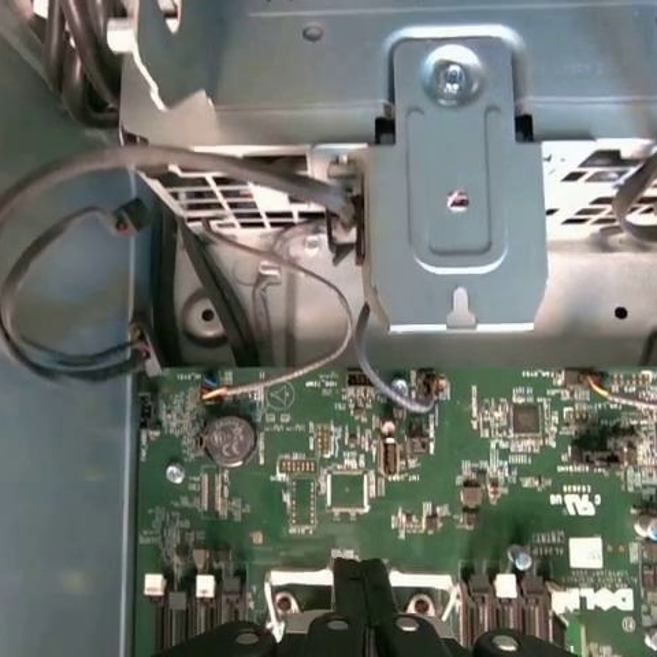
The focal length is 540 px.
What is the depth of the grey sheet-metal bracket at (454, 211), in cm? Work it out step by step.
Actual span ~ 8.3 cm
Endpoints: (452, 40), (456, 328)
Span in the image = sqrt((456 - 452)**2 + (328 - 40)**2) = 288 px
Distance from the camera = focal length * actual span / span in the image = 540 * 8.3 / 288 = 15.6 cm
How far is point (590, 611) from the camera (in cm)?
21.6
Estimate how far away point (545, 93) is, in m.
0.151
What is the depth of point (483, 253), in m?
0.147
